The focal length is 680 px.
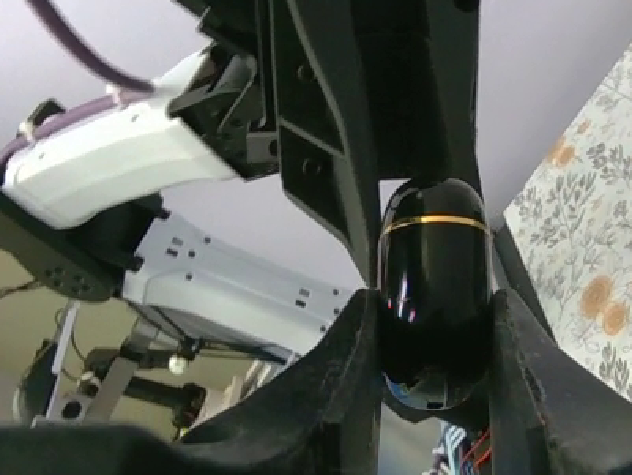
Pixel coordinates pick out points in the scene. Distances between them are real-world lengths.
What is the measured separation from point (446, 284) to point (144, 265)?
433 millimetres

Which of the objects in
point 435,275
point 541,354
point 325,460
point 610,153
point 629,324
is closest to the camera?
point 325,460

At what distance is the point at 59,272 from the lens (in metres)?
0.53

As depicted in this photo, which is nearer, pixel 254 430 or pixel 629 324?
pixel 254 430

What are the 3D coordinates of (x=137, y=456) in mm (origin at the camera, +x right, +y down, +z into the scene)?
(-9, 12, 39)

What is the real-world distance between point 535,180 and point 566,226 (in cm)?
12.6

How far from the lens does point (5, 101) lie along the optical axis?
83.3 centimetres

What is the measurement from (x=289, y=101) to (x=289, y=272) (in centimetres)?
35.5

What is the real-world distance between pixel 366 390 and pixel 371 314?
2.0cm

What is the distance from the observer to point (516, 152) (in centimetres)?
81.4

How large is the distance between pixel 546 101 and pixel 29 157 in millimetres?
562

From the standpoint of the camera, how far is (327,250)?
89.4cm

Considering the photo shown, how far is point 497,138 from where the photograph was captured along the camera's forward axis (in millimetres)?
808

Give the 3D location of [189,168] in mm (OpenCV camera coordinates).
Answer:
(-68, -39, 398)

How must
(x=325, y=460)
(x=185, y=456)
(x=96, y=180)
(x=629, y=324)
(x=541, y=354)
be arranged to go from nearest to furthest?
(x=185, y=456), (x=325, y=460), (x=541, y=354), (x=96, y=180), (x=629, y=324)

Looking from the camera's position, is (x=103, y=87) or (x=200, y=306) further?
(x=103, y=87)

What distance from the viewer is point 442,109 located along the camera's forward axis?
179 millimetres

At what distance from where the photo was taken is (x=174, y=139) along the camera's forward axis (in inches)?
15.01

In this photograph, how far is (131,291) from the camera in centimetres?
53.6

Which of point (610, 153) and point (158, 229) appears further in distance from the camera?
point (610, 153)

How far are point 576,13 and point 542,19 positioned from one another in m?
0.04

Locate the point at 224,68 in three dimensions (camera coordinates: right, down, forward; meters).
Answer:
(-0.044, -0.085, 0.353)

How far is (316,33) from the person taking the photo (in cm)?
18.3
